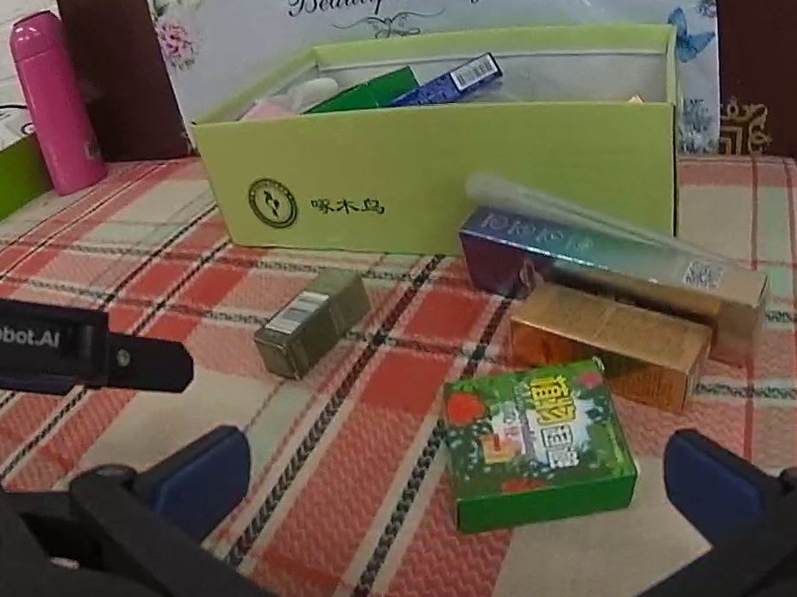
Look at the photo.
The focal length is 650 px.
Euclidean distance the orange-gold box located at x=614, y=345 to the long purple-blue carton located at x=593, y=255:
4.6cm
the green printed box located at x=538, y=444 width, estimated:
6.1cm
the olive box located at x=313, y=323 width across:
3.0cm
the long purple-blue carton camera depth:
27.8cm
the orange-gold box located at x=614, y=345 depth (from camera):
25.1cm
the olive box located at x=313, y=323 overall length:
6.6cm
depth to the lime-green storage box located at x=453, y=185:
33.1cm
the olive box located at x=313, y=323 to the lime-green storage box located at x=453, y=185 straight line:
10.1cm
